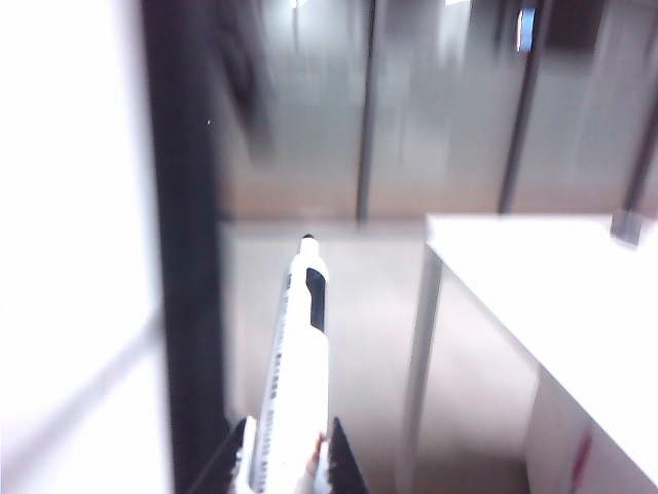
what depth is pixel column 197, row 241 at 22.2 centimeters
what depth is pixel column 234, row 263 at 246.8 centimeters
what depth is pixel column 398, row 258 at 278.3 centimeters
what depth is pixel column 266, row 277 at 236.4 centimeters
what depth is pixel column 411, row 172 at 293.2 centimeters
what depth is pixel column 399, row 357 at 191.7 centimeters
